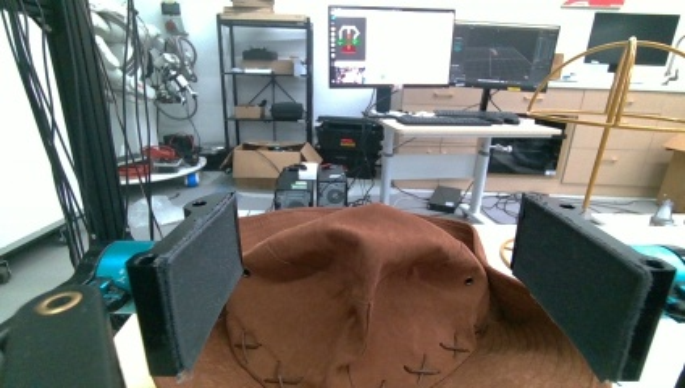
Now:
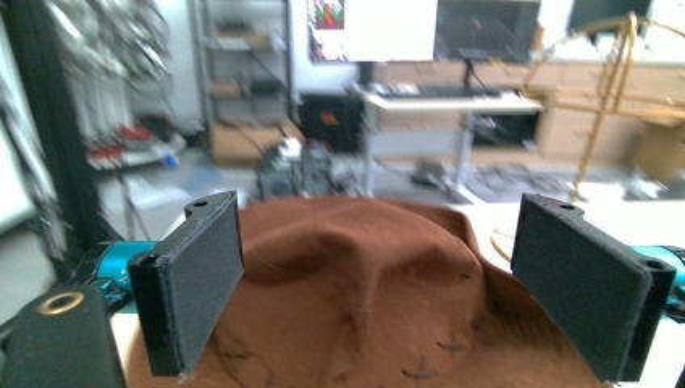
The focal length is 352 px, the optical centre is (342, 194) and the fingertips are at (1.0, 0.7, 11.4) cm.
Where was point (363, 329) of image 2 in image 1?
[366, 321]
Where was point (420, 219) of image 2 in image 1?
[424, 221]
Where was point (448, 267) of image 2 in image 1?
[451, 270]
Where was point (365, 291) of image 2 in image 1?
[369, 284]
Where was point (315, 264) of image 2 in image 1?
[323, 260]
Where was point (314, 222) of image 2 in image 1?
[323, 220]
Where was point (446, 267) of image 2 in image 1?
[450, 270]
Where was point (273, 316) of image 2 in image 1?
[282, 309]
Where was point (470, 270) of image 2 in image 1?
[474, 274]
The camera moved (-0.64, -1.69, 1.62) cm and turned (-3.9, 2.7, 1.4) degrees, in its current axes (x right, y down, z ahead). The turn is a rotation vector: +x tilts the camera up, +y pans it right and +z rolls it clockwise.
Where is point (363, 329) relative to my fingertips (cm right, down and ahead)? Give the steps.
In image 1: (366, 321)
Lens distortion: small
Without the rotation = (366, 321) rotated by (3.9, -2.7, -1.4) degrees = (352, 294)
Disparity in y = 294 - 329 = -35 px
Pixels from centre = 294 - 194 = 100 px
Depth = (focal length * move down - pixels from centre * move ahead) / disparity = (352 * (-1.69) - 100 * 1.62) / (-35) = (-594.88 - 162) / (-35) = -756.88 / (-35) = 21.6 cm
Right of the camera = (x - centre x) * depth / focal length = (363 - 342) * 21.6 / 352 = 1.3 cm
Down from the camera = (y - centre y) * depth / focal length = (329 - 194) * 21.6 / 352 = 8.3 cm
Offset = (right, down, depth) - fingertips = (1.3, 8.3, 21.6) - (1.0, 0.7, 11.4) = (0.3, 7.6, 10.2) cm
Is that point where the fingertips would close? no
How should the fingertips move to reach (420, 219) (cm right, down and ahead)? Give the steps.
In image 1: (424, 221)
Lens distortion: small
Without the rotation = (424, 221) rotated by (3.9, -2.7, -1.4) degrees = (407, 195)
Disparity in y = 195 - 219 = -24 px
Pixels from centre = 195 - 194 = 1 px
Depth = (focal length * move down - pixels from centre * move ahead) / disparity = (352 * (-1.69) - 1 * 1.62) / (-24) = (-594.88 - 1.62) / (-24) = -596.5 / (-24) = 24.9 cm
Right of the camera = (x - centre x) * depth / focal length = (420 - 342) * 24.9 / 352 = 5.5 cm
Down from the camera = (y - centre y) * depth / focal length = (219 - 194) * 24.9 / 352 = 1.8 cm
Offset = (right, down, depth) - fingertips = (5.5, 1.8, 24.9) - (1.0, 0.7, 11.4) = (4.5, 1.1, 13.5) cm
Is that point where the fingertips would close? no
